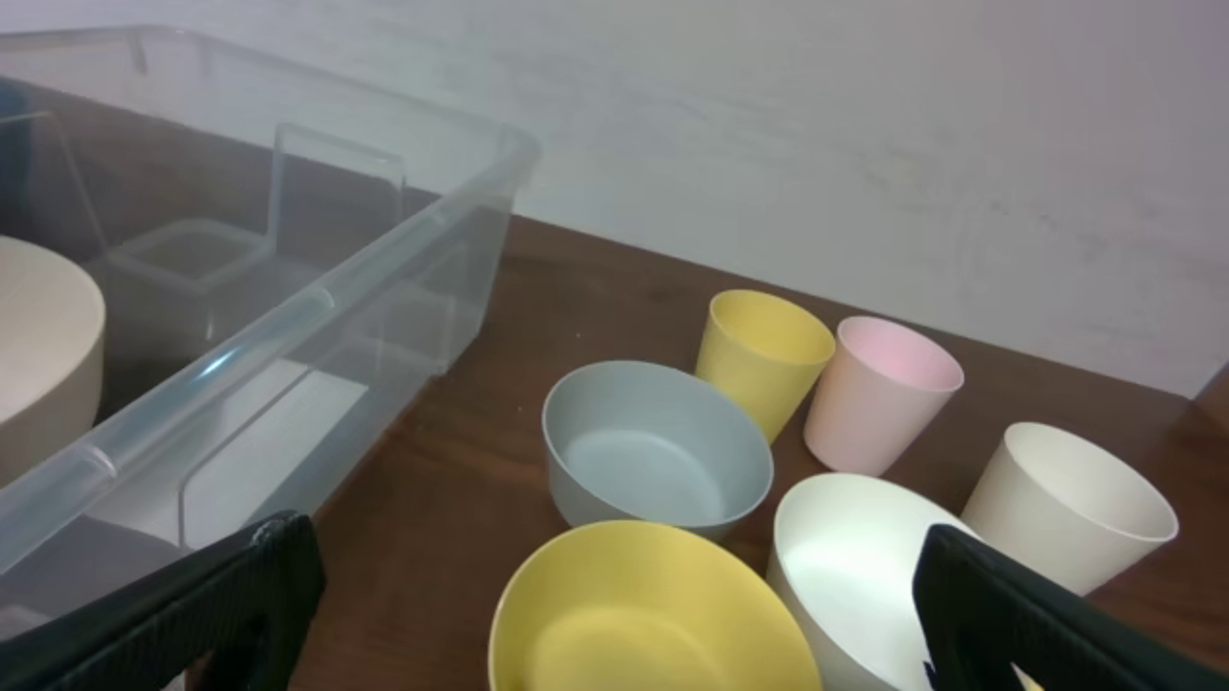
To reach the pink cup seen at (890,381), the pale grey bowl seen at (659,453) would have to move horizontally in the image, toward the right.
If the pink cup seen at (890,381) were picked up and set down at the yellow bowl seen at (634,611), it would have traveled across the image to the left.
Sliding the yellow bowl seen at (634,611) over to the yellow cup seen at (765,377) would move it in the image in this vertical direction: up.
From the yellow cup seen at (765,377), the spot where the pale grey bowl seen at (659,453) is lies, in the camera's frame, 5.6 centimeters to the left, 4.6 centimeters down and 2.5 centimeters forward.
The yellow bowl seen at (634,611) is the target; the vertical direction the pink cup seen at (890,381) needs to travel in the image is down.
